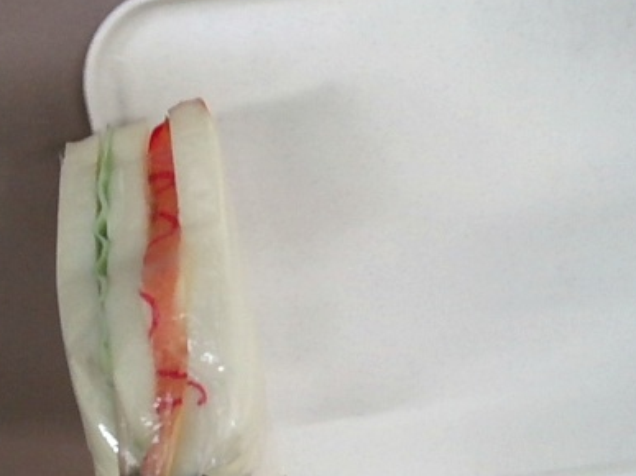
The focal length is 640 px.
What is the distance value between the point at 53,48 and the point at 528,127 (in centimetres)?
19.1

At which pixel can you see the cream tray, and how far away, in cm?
(502,228), 29.0 cm

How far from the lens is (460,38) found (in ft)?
0.86

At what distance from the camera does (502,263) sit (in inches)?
11.63

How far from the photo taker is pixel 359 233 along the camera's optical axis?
0.28m

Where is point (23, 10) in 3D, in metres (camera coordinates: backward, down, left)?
(-0.235, -0.085, 0.110)

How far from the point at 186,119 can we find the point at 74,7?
8.4 cm

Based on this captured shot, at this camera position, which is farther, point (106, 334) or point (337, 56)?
point (337, 56)

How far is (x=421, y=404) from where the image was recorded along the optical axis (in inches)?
12.35

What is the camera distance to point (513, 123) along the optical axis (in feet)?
0.91

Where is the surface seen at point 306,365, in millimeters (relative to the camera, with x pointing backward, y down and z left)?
(-297, 60, 6)

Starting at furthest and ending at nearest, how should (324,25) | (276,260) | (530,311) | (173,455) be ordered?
(530,311)
(276,260)
(324,25)
(173,455)

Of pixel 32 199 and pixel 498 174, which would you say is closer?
pixel 32 199

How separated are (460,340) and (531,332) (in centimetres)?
3.3

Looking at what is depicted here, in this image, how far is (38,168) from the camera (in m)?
0.25

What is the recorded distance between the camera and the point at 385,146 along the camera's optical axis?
0.27 m

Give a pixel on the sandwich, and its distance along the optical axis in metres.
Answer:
(156, 294), 0.162 metres

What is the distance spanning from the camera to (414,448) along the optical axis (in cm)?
32.2
